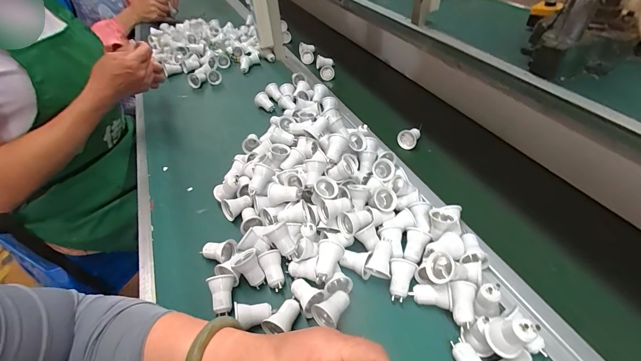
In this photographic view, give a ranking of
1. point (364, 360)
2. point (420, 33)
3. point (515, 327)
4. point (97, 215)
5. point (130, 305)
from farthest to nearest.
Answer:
point (420, 33) > point (97, 215) > point (130, 305) > point (515, 327) > point (364, 360)

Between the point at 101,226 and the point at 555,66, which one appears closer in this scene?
the point at 101,226

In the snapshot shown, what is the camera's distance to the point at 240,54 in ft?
2.967

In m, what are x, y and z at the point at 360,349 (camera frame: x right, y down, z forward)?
(0.030, 0.124, 0.223)

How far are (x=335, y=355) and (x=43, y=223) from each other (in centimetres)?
62.4

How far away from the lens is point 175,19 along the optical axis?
45.06 inches

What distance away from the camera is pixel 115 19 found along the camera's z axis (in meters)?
1.103

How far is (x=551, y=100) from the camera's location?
0.647m

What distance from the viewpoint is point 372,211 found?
42.2cm

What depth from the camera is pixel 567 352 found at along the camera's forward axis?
30.1cm

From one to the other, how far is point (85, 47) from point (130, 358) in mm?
574

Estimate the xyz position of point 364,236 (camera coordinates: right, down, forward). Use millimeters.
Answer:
(57, 72, 389)

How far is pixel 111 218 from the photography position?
0.613 m

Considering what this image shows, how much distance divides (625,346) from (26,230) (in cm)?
97.0

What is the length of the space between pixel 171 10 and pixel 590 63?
1301 millimetres

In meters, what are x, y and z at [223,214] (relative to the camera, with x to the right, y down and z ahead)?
(-0.149, 0.053, 0.465)

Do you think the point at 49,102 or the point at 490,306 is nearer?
the point at 490,306

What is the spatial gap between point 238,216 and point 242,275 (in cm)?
10.6

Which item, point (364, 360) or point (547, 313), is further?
point (547, 313)

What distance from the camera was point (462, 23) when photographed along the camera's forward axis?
1.108 metres

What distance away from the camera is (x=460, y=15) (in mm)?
1086

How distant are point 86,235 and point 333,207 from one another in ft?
1.705

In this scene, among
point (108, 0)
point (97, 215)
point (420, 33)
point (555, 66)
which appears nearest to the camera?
point (97, 215)
